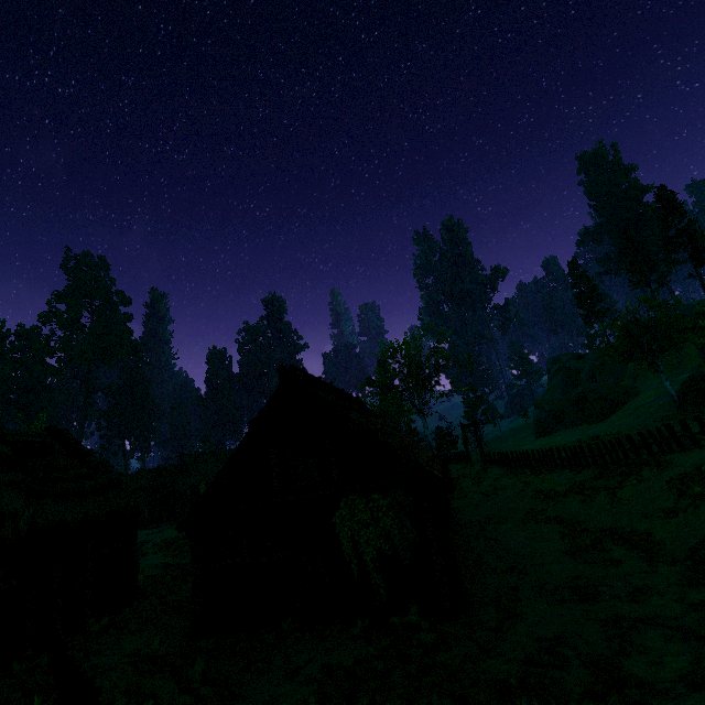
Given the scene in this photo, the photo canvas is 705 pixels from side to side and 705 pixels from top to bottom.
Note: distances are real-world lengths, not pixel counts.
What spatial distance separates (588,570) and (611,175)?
8662 centimetres

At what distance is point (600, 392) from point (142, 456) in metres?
87.5

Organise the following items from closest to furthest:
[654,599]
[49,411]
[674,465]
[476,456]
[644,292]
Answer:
1. [654,599]
2. [674,465]
3. [476,456]
4. [644,292]
5. [49,411]

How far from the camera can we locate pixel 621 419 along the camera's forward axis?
122 ft

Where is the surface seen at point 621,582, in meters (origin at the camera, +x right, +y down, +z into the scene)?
(7.51, 6.40, 9.83)

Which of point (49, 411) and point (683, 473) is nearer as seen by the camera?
point (683, 473)

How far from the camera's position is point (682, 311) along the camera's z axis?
4347 centimetres

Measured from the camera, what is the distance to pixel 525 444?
4503cm

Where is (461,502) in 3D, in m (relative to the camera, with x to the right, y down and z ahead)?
(7.32, 10.14, 23.78)

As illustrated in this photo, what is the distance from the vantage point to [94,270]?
3108 inches

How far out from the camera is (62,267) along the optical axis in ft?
243

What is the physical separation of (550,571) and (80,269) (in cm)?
9630

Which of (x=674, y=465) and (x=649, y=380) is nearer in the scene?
(x=674, y=465)

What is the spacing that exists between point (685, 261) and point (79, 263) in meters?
107

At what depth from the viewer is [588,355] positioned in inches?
2352

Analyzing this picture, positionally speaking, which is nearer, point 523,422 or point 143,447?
point 523,422

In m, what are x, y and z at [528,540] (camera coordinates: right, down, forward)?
(7.38, 7.89, 14.80)

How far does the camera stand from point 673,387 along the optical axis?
37.1 meters

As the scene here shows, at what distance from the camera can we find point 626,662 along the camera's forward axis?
6.69 m

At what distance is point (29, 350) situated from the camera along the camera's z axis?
70.3 m

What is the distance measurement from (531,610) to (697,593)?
3934 mm

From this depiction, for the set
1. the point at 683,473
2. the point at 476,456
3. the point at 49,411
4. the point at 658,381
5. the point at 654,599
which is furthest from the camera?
the point at 49,411

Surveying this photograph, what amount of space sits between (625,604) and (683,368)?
144 ft
